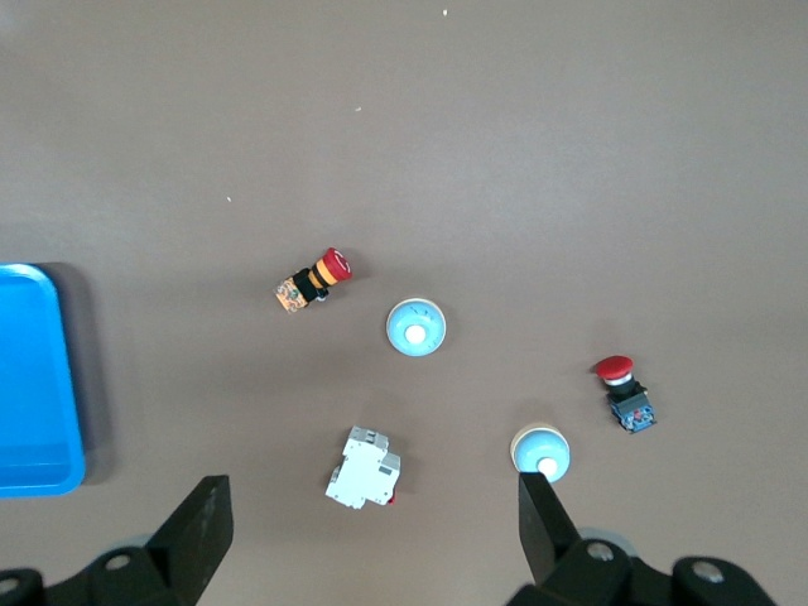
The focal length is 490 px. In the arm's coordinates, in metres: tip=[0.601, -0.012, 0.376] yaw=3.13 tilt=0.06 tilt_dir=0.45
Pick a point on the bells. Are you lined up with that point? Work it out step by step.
Bells: pixel (415, 326)
Spot straight below the gripper: (409, 316)
Error right in the image ≈ 0.006 m
Error up in the image ≈ -0.010 m
Image right, in the arm's axes = (cos(yaw), sin(yaw)) = (cos(3.13), sin(3.13)) = (-1.000, 0.012)
Image up, in the arm's axes = (-sin(yaw), cos(yaw)) = (-0.012, -1.000)
Move = error right * image right + error up * image up = 0.006 * (-1.000, 0.012) + (-0.010) * (-0.012, -1.000) = (-0.006, 0.010) m
New position = tip + move = (0.601, -0.012) + (-0.006, 0.010) = (0.595, -0.002) m
Distance to move = sqrt((-0.006)^2 + 0.010^2) = 0.012 m
Lined up (within 0.02 m)? 0.012 < 0.02, so yes
